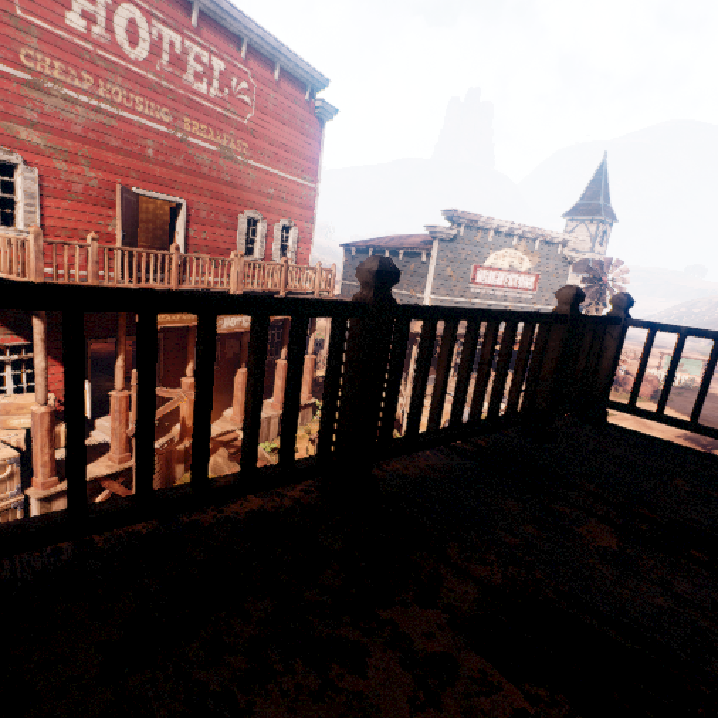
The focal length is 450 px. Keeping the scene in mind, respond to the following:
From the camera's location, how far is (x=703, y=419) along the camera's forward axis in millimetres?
26577

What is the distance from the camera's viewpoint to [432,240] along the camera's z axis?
2241cm

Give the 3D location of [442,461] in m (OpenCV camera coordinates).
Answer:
(0.50, 0.63, 2.78)

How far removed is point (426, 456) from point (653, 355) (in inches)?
2507

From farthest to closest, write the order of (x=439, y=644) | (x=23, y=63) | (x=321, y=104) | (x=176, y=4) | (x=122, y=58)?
(x=321, y=104) → (x=176, y=4) → (x=122, y=58) → (x=23, y=63) → (x=439, y=644)

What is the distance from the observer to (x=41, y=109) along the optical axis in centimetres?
980

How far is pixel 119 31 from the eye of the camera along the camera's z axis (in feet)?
36.2

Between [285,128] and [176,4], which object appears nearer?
[176,4]

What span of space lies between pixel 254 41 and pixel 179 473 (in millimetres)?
13500

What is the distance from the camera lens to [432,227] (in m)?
20.5

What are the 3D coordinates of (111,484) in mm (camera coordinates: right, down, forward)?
(-5591, 2837, 9849)

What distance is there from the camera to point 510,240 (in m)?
23.2

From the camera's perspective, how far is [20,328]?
1017 cm

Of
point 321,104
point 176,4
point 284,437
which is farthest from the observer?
point 321,104

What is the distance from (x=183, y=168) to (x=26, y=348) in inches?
263

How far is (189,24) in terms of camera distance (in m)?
12.7

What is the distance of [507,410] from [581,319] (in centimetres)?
91

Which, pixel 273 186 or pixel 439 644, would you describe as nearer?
pixel 439 644

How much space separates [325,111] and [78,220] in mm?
11459

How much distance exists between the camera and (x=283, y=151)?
1707 cm

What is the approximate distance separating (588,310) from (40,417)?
3096cm

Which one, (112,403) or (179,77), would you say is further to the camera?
(179,77)

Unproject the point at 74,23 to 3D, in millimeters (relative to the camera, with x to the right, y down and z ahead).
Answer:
(-6374, -7489, 10112)
